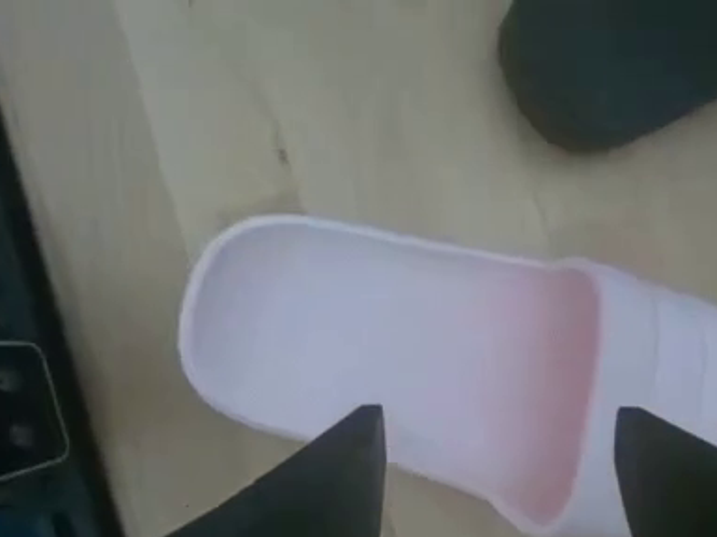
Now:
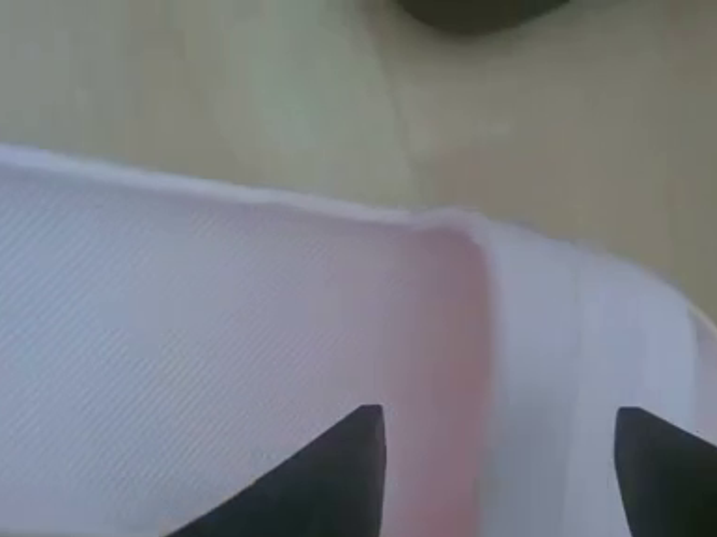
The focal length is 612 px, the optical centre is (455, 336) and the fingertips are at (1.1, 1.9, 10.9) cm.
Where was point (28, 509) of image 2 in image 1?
[315, 425]
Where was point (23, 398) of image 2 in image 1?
[319, 359]
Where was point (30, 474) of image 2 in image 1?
[318, 404]
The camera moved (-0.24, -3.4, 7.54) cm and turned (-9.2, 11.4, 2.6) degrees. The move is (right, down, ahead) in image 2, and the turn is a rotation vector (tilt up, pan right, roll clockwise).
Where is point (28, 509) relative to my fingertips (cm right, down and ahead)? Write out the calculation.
Match in image 1: (315, 425)
Lens distortion: small
Corrected for the turn = (315, 425) rotated by (9.2, -11.4, -2.6) degrees = (183, 338)
Shift in y = 338 - 509 = -171 px
Pixels from centre = 338 - 336 = 2 px
Depth = (focal length * move down - pixels from centre * move ahead) / shift = (612 * (-3.4) - 2 * 7.54) / (-171) = (-2080.8 - 15.08) / (-171) = -2095.88 / (-171) = 12.3 cm
Right of the camera = (x - centre x) * depth / focal length = (28 - 455) * 12.3 / 612 = -8.6 cm
Down from the camera = (y - centre y) * depth / focal length = (509 - 336) * 12.3 / 612 = 3.5 cm
Offset = (right, down, depth) - fingertips = (-8.6, 3.5, 12.3) - (1.1, 1.9, 10.9) = (-9.7, 1.6, 1.4) cm
Is that point where the fingertips would close? no
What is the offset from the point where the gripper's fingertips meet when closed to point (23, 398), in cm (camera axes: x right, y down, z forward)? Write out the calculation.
Match in image 1: (319, 359)
Lens distortion: small
Corrected for the turn = (319, 359) rotated by (9.2, -11.4, -2.6) degrees = (181, 268)
Shift in x = 181 - 23 = 158 px
Pixels from centre = 181 - 455 = -274 px
Depth = (focal length * move right - pixels from centre * move ahead) / shift = (612 * (-0.24) - (-274) * 7.54) / 158 = (-146.88 - (-2065.96)) / 158 = 1919.08 / 158 = 12.1 cm
Right of the camera = (x - centre x) * depth / focal length = (23 - 455) * 12.1 / 612 = -8.5 cm
Down from the camera = (y - centre y) * depth / focal length = (398 - 336) * 12.1 / 612 = 1.2 cm
Offset = (right, down, depth) - fingertips = (-8.5, 1.2, 12.1) - (1.1, 1.9, 10.9) = (-9.6, -0.7, 1.2) cm
Is that point where the fingertips would close? no
